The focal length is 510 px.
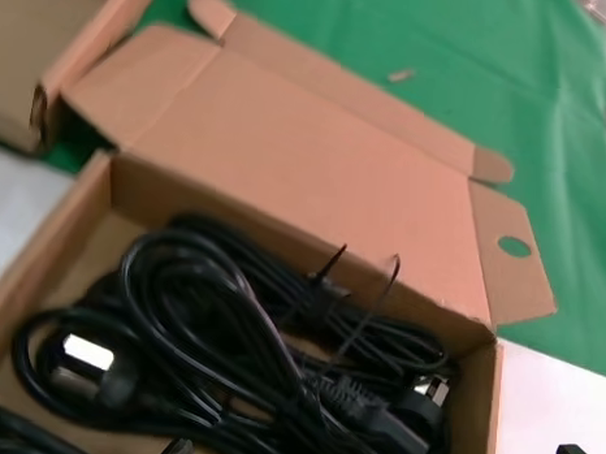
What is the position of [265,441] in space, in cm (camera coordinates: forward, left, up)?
(24.5, 1.8, -10.3)

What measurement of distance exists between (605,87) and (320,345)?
1.796 ft

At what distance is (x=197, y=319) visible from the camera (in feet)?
0.874

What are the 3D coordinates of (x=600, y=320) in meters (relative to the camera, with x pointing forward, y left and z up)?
(0.423, -0.260, -0.082)

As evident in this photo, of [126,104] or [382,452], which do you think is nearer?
[382,452]

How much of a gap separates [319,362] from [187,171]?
12.6cm

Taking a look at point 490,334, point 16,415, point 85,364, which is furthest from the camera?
point 490,334

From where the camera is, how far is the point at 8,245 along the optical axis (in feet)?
0.903

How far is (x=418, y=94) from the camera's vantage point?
0.472m

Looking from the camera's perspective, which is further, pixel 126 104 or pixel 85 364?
pixel 126 104

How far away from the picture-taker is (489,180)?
441 mm

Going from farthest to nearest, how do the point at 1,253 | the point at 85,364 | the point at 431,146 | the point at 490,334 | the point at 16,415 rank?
the point at 431,146 → the point at 490,334 → the point at 1,253 → the point at 85,364 → the point at 16,415

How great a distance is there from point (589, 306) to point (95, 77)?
42.1cm

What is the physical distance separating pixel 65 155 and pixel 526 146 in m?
0.411

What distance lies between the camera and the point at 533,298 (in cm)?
32.2

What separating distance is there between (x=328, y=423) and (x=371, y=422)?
0.070ft

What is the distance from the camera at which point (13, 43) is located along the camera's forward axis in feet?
1.106

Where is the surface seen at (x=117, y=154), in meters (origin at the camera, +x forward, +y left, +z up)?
(0.267, 0.093, 0.037)

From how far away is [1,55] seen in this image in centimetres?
33.0

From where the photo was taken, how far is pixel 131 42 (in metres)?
0.346

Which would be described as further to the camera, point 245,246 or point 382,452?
point 245,246

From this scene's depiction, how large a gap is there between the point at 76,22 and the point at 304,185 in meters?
0.200

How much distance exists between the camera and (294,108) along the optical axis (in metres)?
0.380
